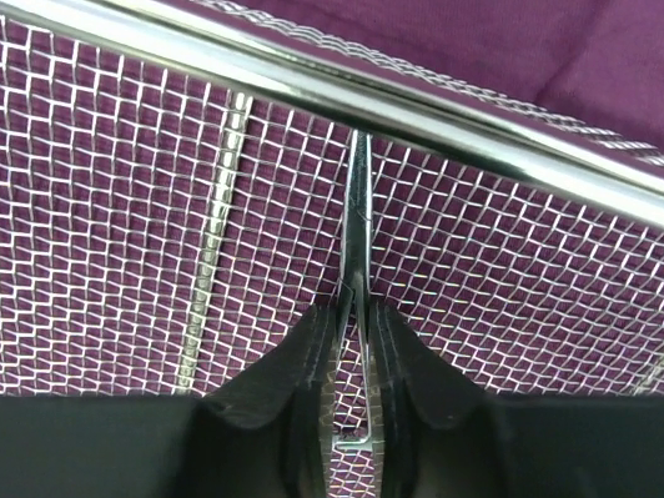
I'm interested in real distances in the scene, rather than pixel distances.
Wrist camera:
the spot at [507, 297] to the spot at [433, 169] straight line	0.05 m.
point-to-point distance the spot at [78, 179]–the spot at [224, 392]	0.08 m.
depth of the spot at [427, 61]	0.11 m.
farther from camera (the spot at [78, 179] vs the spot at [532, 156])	The spot at [78, 179].
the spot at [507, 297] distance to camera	0.15 m.
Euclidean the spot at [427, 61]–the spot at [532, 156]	0.04 m.
